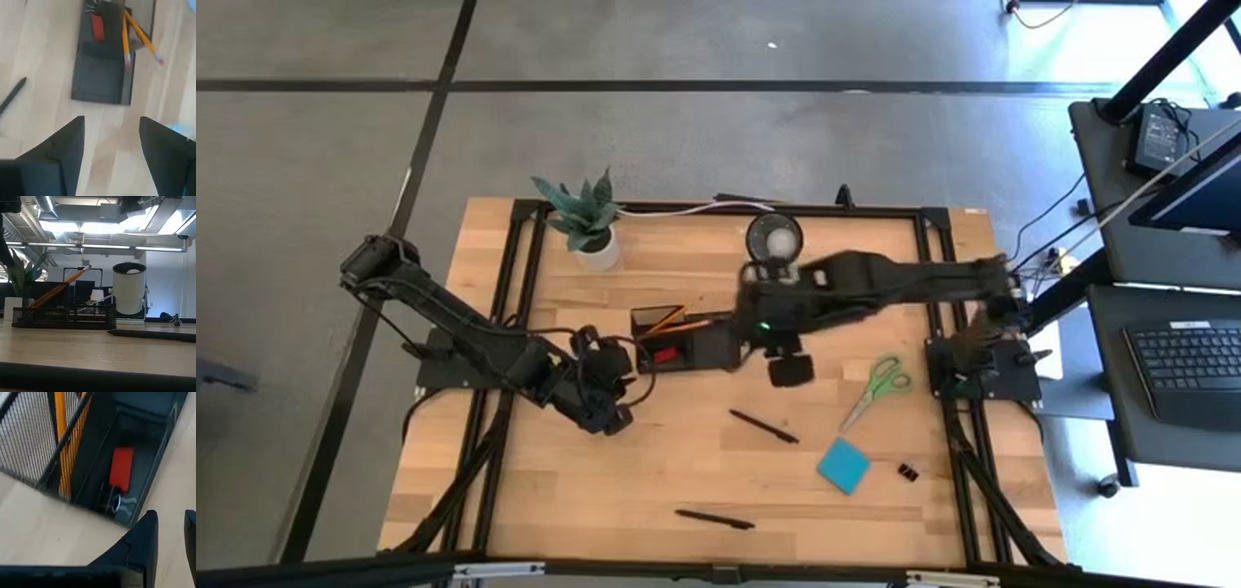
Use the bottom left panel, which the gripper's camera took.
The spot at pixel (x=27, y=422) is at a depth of 11.2 in.
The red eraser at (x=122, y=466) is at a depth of 9.1 in.
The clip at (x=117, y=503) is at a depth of 8.8 in.
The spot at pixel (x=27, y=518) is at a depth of 9.7 in.
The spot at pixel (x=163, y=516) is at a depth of 8.3 in.
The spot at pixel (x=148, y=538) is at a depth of 2.9 in.
